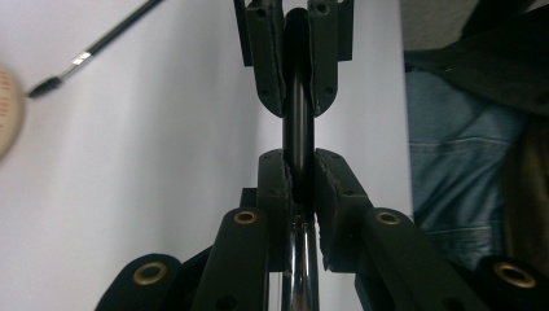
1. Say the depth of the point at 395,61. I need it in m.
It's 0.208 metres away.
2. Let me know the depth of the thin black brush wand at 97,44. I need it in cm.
Estimated at 22.4 centimetres.
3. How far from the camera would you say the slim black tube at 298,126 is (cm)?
9.2 centimetres.
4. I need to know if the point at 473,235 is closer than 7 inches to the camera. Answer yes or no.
no
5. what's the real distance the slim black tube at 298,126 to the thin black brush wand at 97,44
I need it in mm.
215 millimetres
